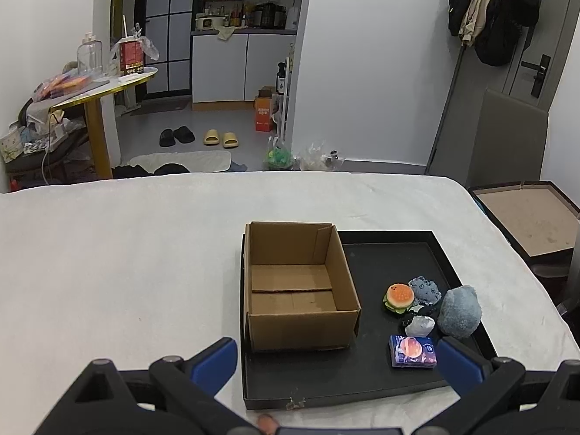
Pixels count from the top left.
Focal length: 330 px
gripper aperture needed for the burger plush? Tell me briefly. My estimate is 1.9 inches.
